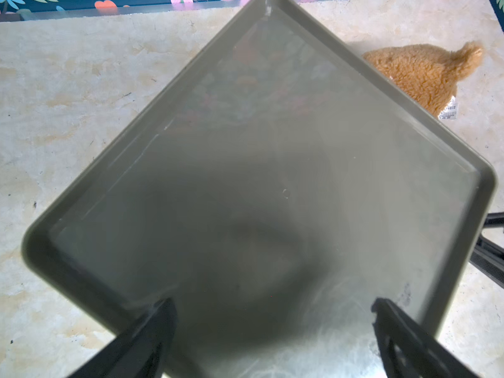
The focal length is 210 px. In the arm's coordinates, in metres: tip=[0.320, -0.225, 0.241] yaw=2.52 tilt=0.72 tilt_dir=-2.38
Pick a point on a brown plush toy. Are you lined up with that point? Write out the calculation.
Brown plush toy: pixel (425, 68)
Spot straight below the gripper: (272, 299)
Error right in the picture ~ 0.189 m
Error up in the picture ~ 0.217 m
Picture right, in the arm's axes = (cos(yaw), sin(yaw)) = (cos(2.52), sin(2.52)) = (-0.813, 0.582)
Picture up, in the arm's axes = (-sin(yaw), cos(yaw)) = (-0.582, -0.813)
Move = error right * picture right + error up * picture up = 0.189 * (-0.813, 0.582) + 0.217 * (-0.582, -0.813) = (-0.280, -0.066) m
Goal = tip + move = (0.320, -0.225) + (-0.280, -0.066) = (0.040, -0.291) m
Length of the move = sqrt((-0.280)**2 + (-0.066)**2) = 0.288 m
Lined up (within 0.02 m)? 0.288 >= 0.02, so no
